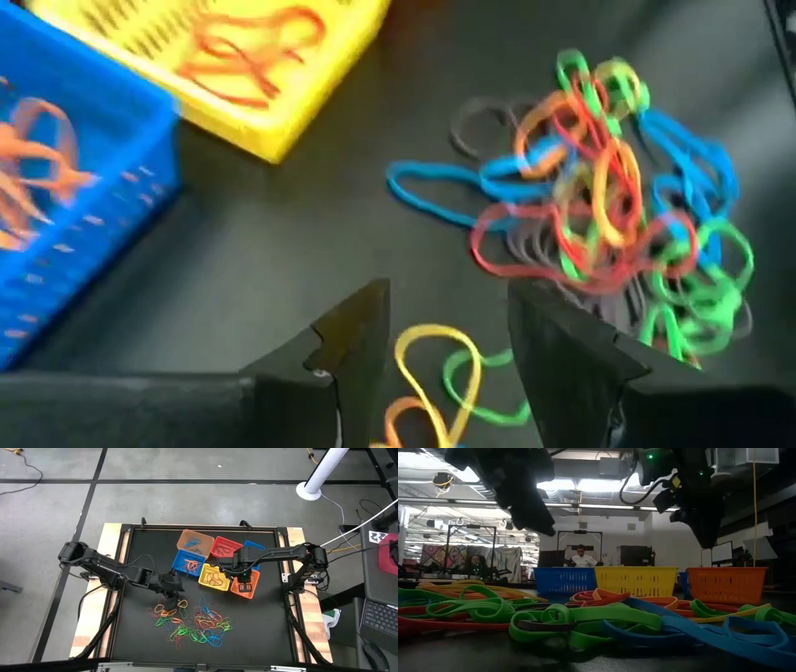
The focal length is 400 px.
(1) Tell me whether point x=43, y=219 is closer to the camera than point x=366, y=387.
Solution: No.
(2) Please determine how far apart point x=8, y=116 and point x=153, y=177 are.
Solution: ~3.5 in.
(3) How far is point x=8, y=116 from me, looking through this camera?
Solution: ~7.7 in.
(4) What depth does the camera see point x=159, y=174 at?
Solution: ~7.1 in.
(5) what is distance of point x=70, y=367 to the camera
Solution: ~6.6 in.
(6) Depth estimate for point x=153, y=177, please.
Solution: ~7.0 in.
